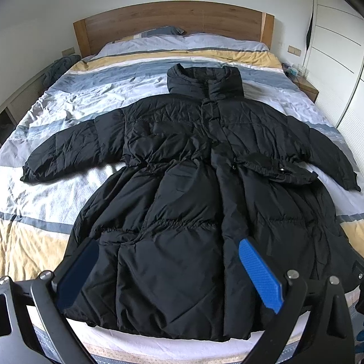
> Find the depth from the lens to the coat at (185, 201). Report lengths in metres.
Approx. 0.268m
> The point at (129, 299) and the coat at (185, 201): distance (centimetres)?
Approx. 17.1cm
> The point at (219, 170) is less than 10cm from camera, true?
No
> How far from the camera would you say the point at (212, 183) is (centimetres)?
Approx. 29.3cm
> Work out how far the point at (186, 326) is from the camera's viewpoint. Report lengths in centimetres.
Approx. 15.9cm
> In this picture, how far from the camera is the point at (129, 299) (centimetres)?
Approx. 18.2cm
